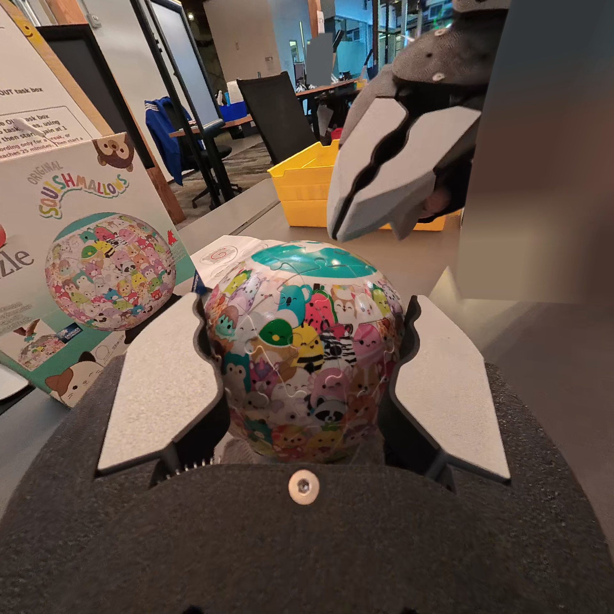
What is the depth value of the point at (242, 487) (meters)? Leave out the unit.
0.049
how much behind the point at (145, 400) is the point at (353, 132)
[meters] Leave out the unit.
0.086
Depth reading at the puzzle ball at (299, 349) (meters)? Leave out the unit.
0.103
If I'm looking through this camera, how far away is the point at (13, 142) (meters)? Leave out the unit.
0.262
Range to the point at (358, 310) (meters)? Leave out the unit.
0.111
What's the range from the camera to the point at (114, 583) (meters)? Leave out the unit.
0.038
